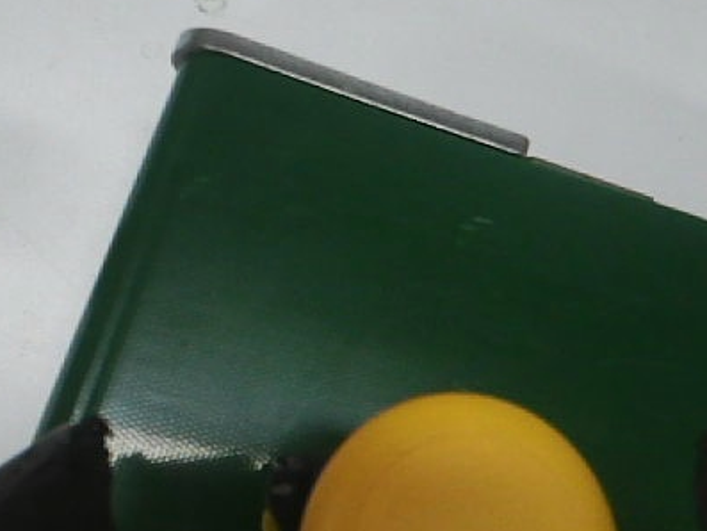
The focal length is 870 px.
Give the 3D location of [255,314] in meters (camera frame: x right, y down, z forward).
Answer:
(-0.020, 0.010, 0.177)

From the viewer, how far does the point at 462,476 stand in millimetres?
112

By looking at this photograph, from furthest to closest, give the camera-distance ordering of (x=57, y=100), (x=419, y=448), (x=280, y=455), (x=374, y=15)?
1. (x=374, y=15)
2. (x=57, y=100)
3. (x=280, y=455)
4. (x=419, y=448)

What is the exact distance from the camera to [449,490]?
0.11m

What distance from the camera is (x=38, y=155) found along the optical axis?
9.81 inches

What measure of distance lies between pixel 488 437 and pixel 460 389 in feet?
0.21

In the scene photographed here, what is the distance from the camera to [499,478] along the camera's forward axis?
113mm

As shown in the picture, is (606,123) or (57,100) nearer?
(57,100)

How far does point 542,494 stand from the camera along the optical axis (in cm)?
11.3

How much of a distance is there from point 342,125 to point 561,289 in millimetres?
60

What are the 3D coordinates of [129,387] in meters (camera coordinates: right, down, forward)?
(-0.043, 0.023, 0.171)

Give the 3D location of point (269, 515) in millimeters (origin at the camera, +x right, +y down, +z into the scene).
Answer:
(-16, 48, 168)

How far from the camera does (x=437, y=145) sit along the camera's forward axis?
0.19m

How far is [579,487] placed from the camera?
0.12 metres

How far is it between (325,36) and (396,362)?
0.13 meters

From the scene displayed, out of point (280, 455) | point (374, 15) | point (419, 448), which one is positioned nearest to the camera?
point (419, 448)

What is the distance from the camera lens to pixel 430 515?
0.11 m

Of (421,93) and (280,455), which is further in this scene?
(421,93)

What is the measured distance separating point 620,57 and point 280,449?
18.6 cm

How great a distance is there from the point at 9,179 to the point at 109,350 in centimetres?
9.6

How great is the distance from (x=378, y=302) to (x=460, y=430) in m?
0.07

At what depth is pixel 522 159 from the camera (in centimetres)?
19.4
